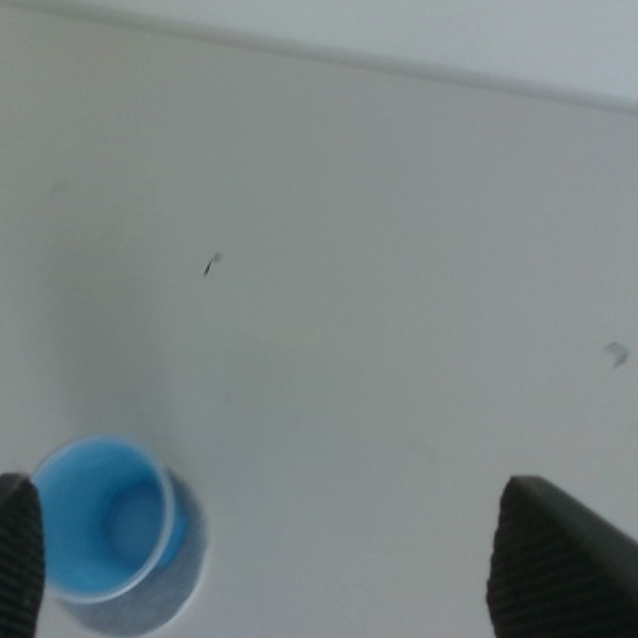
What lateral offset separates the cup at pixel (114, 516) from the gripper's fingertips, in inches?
Left 2.5 in
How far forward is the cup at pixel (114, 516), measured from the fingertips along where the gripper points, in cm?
25.3 cm
